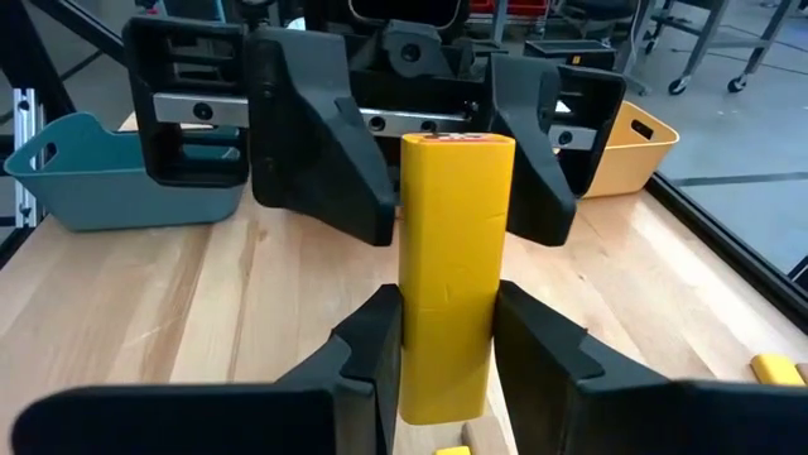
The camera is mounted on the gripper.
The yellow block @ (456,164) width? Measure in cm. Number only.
2.3

